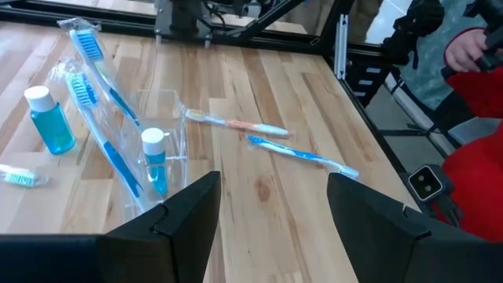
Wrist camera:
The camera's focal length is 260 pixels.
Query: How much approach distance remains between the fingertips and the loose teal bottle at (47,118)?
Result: 0.190m.
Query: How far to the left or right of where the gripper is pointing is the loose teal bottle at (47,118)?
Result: Left 0.252m.
